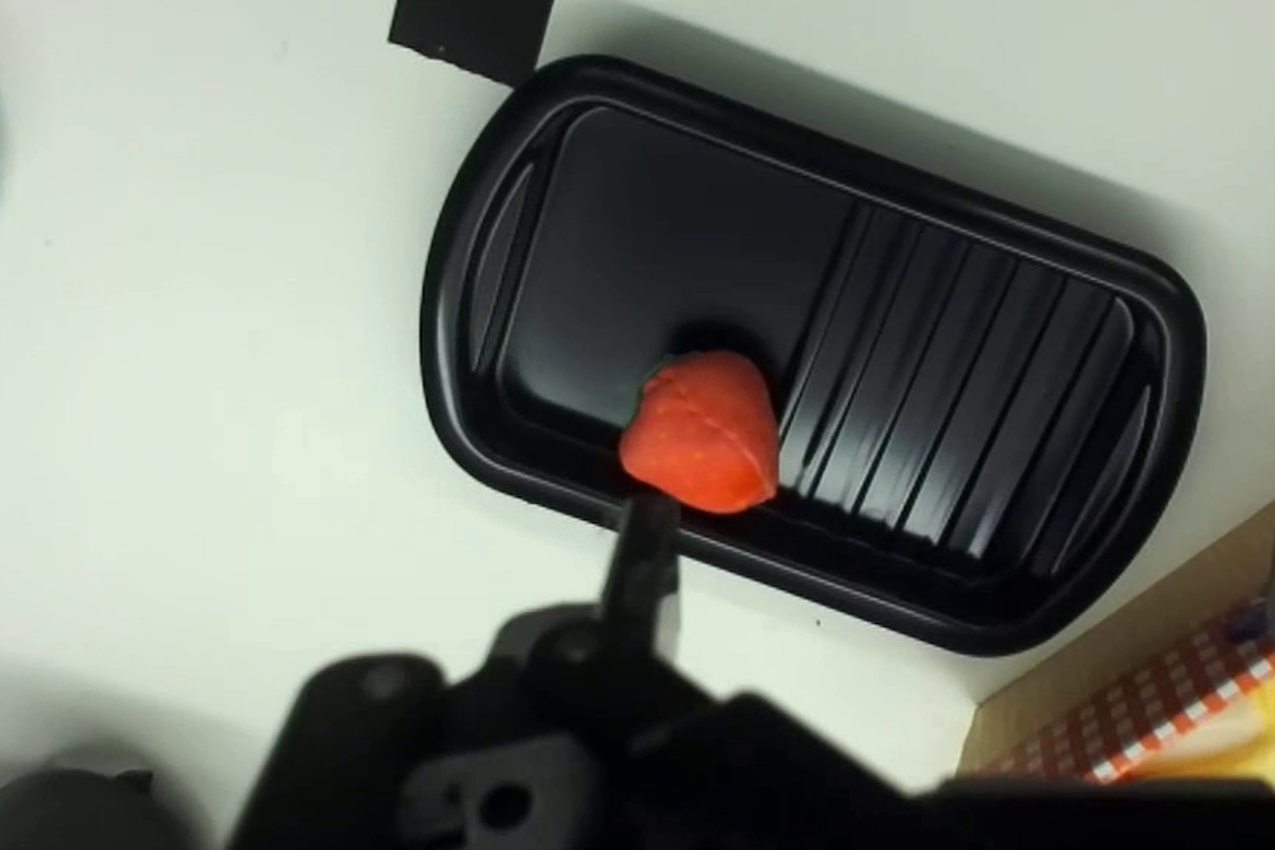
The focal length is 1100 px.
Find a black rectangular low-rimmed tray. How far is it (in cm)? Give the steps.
Pixel: (663, 230)
Endpoints: (434, 228), (1169, 500)
Size in the image = √((1169 - 434)² + (500 - 228)²) = 784 px
True size ≈ 26.2 cm
Depth = focal length · true size / size in the image = 1100 · 26.2 / 784 = 36.8 cm
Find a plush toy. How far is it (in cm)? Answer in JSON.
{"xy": [704, 434], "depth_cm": 35.1}
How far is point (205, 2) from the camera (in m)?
0.371
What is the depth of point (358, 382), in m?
0.412
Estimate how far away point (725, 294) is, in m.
0.387
